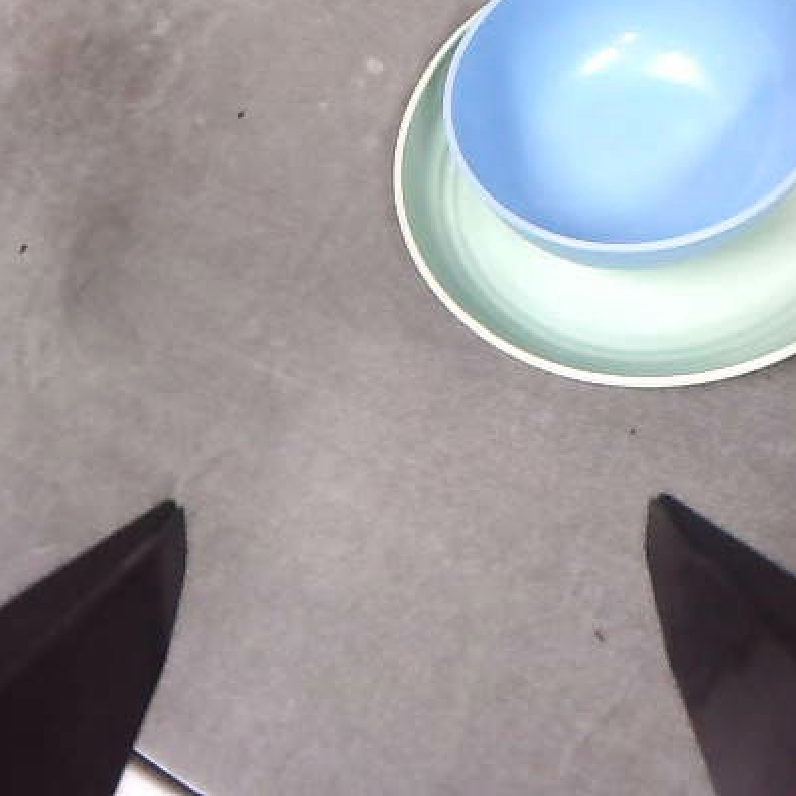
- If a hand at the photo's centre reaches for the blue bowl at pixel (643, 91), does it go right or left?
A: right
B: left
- A: right
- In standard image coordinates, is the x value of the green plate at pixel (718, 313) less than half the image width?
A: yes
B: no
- B: no
